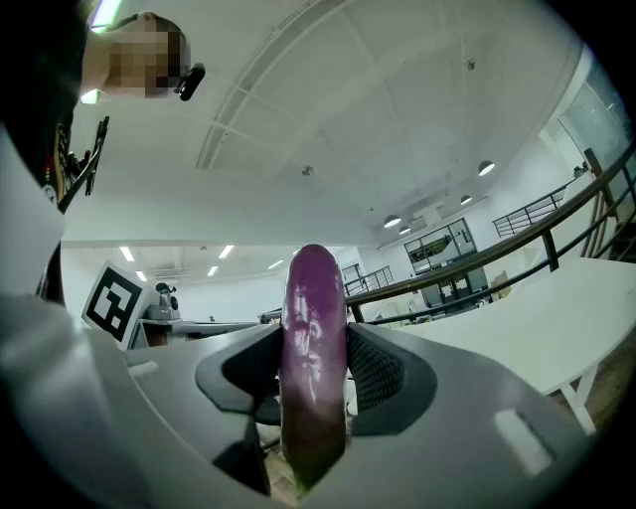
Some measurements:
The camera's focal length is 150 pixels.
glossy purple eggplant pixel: column 315, row 339
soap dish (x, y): Not found.
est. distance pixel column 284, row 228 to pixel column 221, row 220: 1.21 metres.
